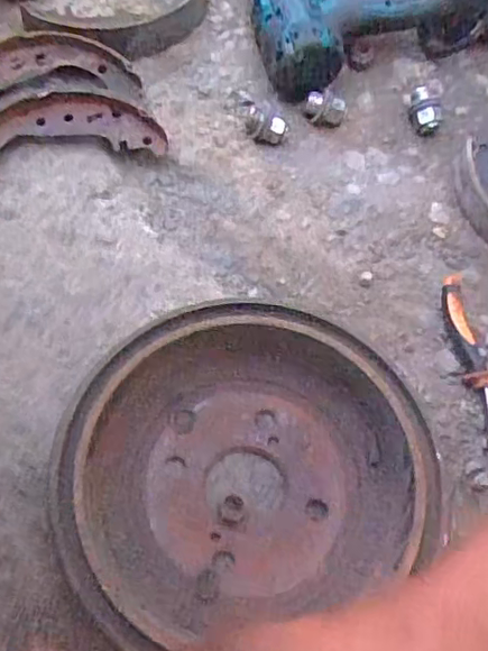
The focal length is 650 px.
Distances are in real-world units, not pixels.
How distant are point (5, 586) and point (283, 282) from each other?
0.977 feet

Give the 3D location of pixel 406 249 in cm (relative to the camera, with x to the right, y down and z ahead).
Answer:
(13.1, -6.1, 53.5)

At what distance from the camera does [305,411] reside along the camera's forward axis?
460mm

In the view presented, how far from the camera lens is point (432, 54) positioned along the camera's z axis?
60.1cm

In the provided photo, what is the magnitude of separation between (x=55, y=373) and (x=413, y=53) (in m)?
0.424

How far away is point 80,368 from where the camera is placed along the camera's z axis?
47.4cm

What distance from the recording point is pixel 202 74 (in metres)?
0.606

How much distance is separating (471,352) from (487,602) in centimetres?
34.9

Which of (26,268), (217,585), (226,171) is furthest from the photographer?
(226,171)

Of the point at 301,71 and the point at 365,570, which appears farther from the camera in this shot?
the point at 301,71

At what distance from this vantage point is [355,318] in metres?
0.515

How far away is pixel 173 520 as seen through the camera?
42.6 cm

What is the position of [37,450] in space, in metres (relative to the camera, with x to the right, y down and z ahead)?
(-0.147, 0.089, 0.455)

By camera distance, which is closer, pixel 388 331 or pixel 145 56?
pixel 388 331

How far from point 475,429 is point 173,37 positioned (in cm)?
43.3

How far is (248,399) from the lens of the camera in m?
0.461

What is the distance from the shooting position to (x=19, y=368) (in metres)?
0.474

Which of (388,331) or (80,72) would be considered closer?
(388,331)

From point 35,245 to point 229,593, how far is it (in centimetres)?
30.4

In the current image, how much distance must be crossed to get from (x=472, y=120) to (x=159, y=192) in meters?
0.279

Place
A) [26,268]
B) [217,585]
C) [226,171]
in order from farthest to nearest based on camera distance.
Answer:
1. [226,171]
2. [26,268]
3. [217,585]

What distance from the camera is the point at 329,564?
1.382 ft

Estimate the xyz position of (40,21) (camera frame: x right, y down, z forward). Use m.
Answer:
(-0.174, -0.259, 0.556)
